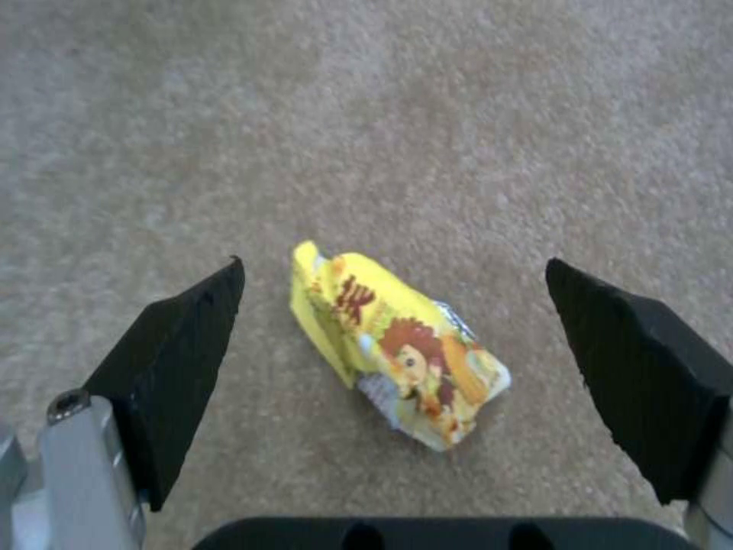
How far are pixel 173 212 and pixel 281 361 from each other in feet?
0.37

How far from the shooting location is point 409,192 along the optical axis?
0.831 ft

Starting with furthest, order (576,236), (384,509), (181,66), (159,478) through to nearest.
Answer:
(181,66) > (576,236) > (384,509) > (159,478)

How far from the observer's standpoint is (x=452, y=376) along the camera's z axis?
0.18 meters

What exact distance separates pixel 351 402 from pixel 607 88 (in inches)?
10.73

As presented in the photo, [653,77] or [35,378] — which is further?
[653,77]

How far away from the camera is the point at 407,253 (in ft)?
0.77

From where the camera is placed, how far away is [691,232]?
23.7 centimetres

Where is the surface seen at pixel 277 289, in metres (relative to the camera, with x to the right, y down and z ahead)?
(-0.054, 0.007, 0.226)

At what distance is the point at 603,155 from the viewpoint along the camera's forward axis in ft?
0.87

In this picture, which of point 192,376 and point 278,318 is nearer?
point 192,376

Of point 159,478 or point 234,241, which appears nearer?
point 159,478

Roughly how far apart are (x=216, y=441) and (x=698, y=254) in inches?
11.72

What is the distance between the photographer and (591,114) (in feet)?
0.92

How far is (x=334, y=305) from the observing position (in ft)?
0.63

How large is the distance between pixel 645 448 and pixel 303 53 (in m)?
0.30

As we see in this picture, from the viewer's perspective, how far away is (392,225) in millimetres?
243

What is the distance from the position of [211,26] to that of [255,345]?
0.23 metres

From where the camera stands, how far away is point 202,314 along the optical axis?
0.314ft

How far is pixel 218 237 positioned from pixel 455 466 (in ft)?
0.58

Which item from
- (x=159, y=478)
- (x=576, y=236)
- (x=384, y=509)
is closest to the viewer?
(x=159, y=478)

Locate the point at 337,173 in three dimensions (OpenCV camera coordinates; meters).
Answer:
(-0.021, -0.053, 0.261)

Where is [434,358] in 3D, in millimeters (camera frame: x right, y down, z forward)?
(34, 31, 185)
